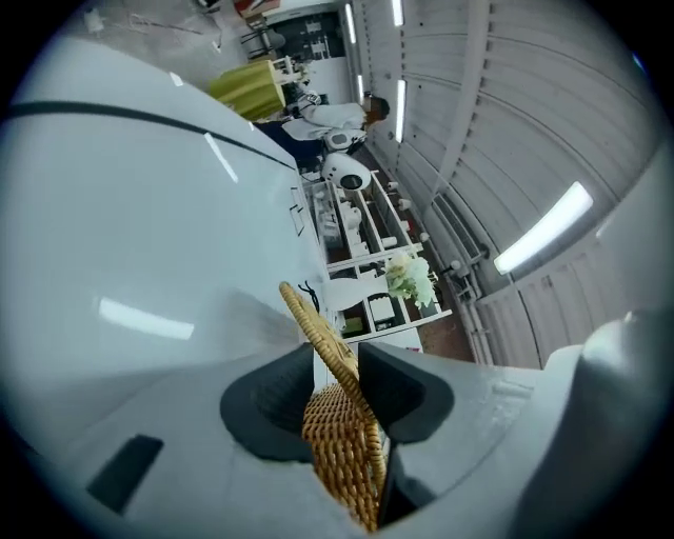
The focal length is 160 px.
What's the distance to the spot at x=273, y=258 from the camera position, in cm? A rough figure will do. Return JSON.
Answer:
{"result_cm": 22}
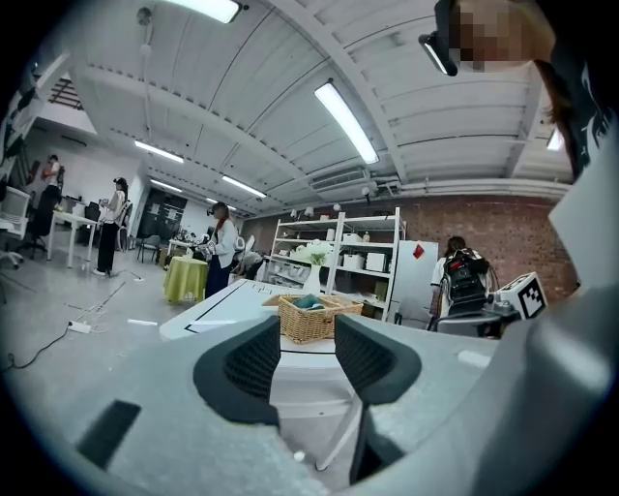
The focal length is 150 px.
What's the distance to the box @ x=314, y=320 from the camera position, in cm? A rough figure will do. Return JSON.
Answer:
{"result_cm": 36}
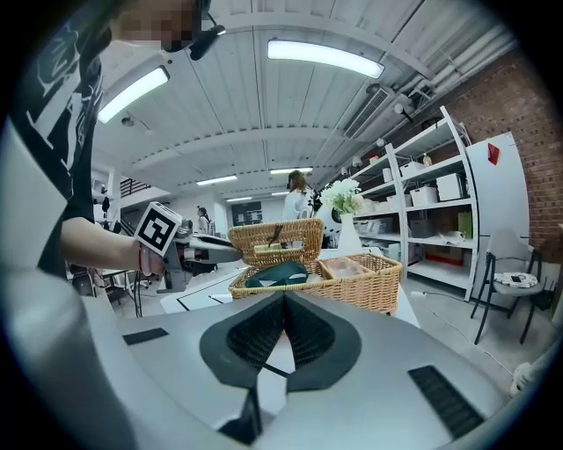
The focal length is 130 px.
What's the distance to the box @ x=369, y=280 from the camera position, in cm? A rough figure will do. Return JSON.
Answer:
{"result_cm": 18}
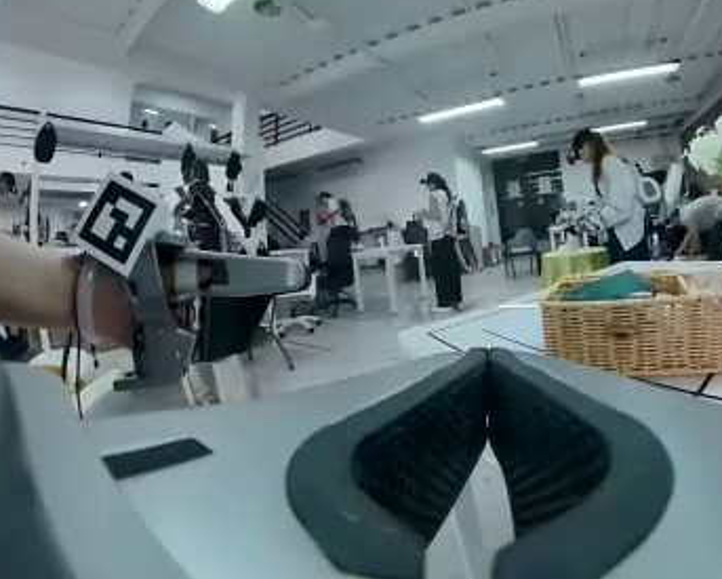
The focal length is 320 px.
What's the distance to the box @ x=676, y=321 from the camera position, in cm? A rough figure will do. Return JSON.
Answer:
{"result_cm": 22}
